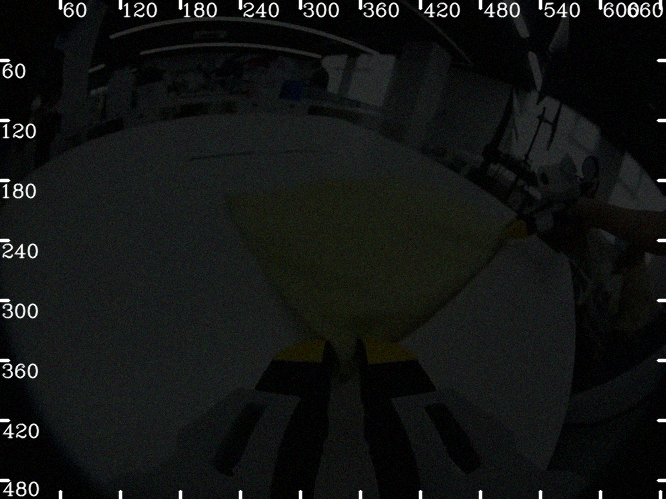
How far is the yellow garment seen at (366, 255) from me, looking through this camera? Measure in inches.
The camera depth at the yellow garment seen at (366, 255) is 7 inches.
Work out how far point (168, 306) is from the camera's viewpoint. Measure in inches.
In camera coordinates, point (168, 306) has a depth of 5 inches.
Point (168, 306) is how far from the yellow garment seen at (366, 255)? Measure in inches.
A string stretched from the yellow garment seen at (366, 255) to point (168, 306) would measure 6 inches.
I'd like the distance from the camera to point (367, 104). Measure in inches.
In camera coordinates, point (367, 104) has a depth of 165 inches.
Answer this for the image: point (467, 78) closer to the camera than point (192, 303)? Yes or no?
no
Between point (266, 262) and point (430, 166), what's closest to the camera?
In the comparison between point (266, 262) and point (430, 166), the closer to the camera is point (266, 262).
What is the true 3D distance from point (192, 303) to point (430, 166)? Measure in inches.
A string stretched from point (192, 303) to point (430, 166) would measure 26 inches.
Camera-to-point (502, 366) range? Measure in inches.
The depth of point (502, 366) is 5 inches.
